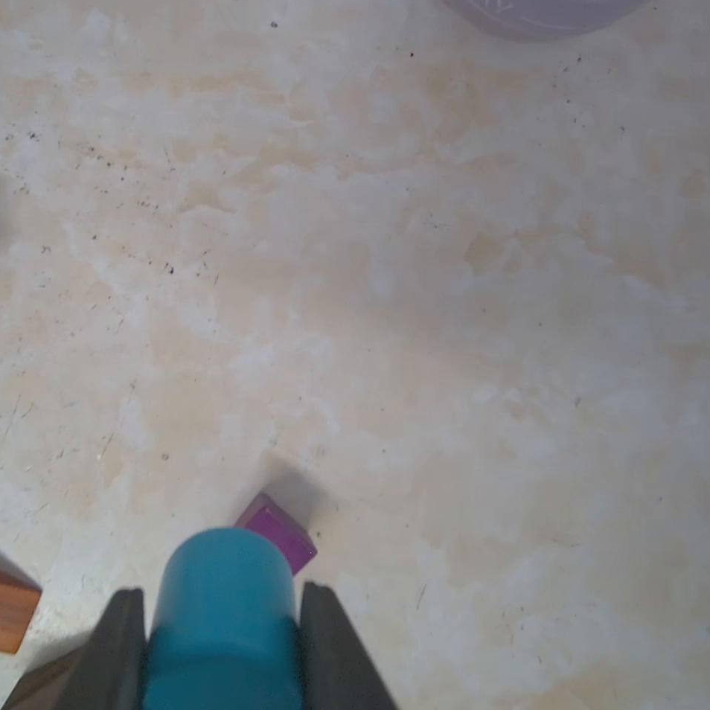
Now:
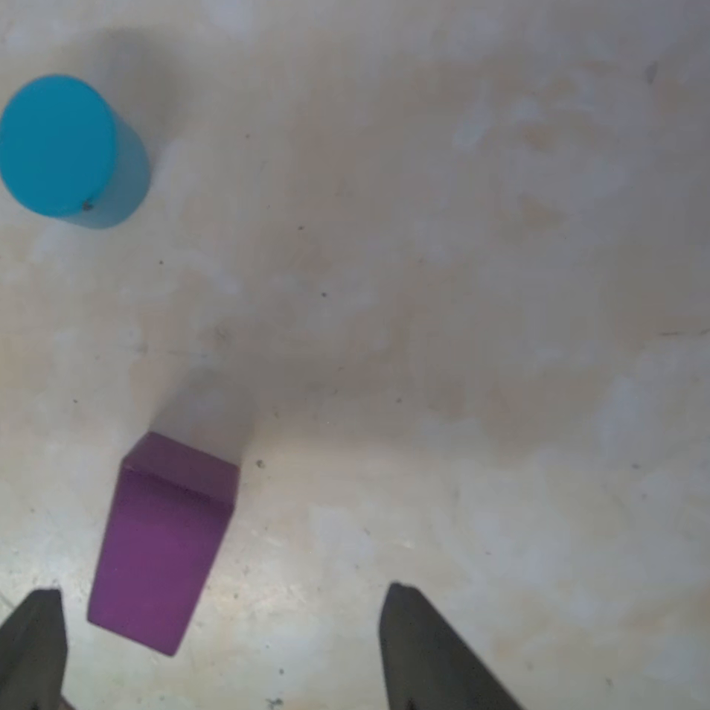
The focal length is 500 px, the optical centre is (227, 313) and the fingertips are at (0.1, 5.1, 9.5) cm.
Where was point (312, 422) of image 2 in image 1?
[356, 521]
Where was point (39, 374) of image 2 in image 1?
[207, 434]
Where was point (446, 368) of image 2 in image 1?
[437, 516]
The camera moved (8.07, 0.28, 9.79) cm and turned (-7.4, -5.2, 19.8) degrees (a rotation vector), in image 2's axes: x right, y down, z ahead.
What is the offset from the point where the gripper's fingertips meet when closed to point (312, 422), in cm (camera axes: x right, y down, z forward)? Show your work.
In image 1: (356, 521)
Lens distortion: small
With the camera's turn undone = (356, 521) rotated by (7.4, 5.2, -19.8) degrees = (451, 393)
Parallax in x = 451 - 312 = 139 px
Pixels from centre = 451 - 227 = 224 px
Depth = (focal length × move right - pixels from centre × move ahead) / parallax = (500 × 8.07 - 224 × 9.79) / 139 = (4035 - 2192.96) / 139 = 1842.04 / 139 = 13.3 cm
Right of the camera ≈ 2.3 cm
Down from the camera ≈ 2.7 cm
From the fingertips = (right, down, depth) - fingertips = (2.3, 2.7, 13.3) - (0.1, 5.1, 9.5) = (2.2, -2.4, 3.8) cm
Would closing now pinch that exact spot? no
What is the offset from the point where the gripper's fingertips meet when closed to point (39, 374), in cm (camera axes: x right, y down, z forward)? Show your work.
In image 1: (207, 434)
Lens distortion: small
With the camera's turn undone = (207, 434) rotated by (7.4, 5.2, -19.8) degrees = (282, 361)
Parallax in x = 282 - 39 = 243 px
Pixels from centre = 282 - 227 = 55 px
Depth = (focal length × move right - pixels from centre × move ahead) / parallax = (500 × 8.07 - 55 × 9.79) / 243 = (4035 - 538.45) / 243 = 3496.55 / 243 = 14.4 cm
Right of the camera ≈ -5.4 cm
Down from the camera ≈ 1.6 cm
From the fingertips = (right, down, depth) - fingertips = (-5.4, 1.6, 14.4) - (0.1, 5.1, 9.5) = (-5.5, -3.5, 4.9) cm
Would closing now pinch that exact spot? no
